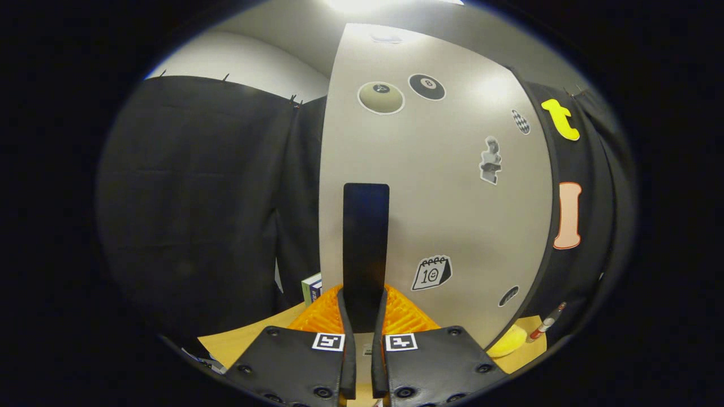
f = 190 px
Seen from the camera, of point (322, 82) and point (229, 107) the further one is point (322, 82).
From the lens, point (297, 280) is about 92.2 cm away.
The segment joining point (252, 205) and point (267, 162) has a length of 29.9 cm.
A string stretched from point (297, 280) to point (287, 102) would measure 137.0 cm.
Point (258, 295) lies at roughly 80.3 cm from the camera.
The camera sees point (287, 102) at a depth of 102.8 cm.
